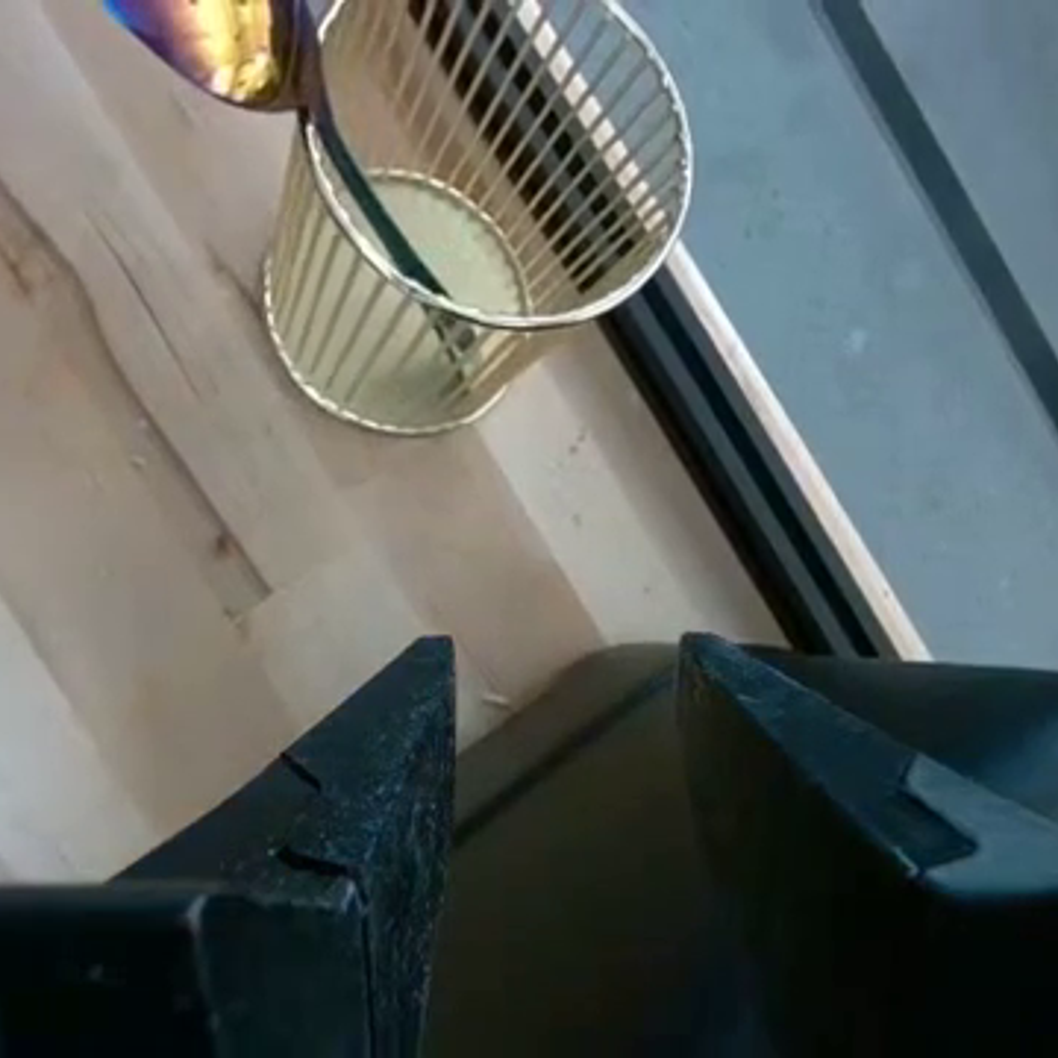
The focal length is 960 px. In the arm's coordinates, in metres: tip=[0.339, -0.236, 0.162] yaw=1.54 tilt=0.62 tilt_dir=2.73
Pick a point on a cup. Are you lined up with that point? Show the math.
Cup: pixel (456, 218)
Spot straight below the gripper: (386, 711)
Offset right in the image ≈ 0.016 m
Offset up in the image ≈ 0.144 m
Image right, in the arm's axes = (cos(yaw), sin(yaw)) = (cos(1.54), sin(1.54)) = (0.031, 1.000)
Image up, in the arm's axes = (-sin(yaw), cos(yaw)) = (-1.000, 0.031)
Move = offset right × image right + offset up × image up = 0.016 × (0.031, 1.000) + 0.144 × (-1.000, 0.031) = (-0.144, 0.020) m
Goal = tip + move = (0.339, -0.236) + (-0.144, 0.020) = (0.195, -0.216) m
Distance to move = √((-0.144)² + 0.020²) = 0.145 m
Lined up (within 0.02 m)? 0.145 ≥ 0.02, so no
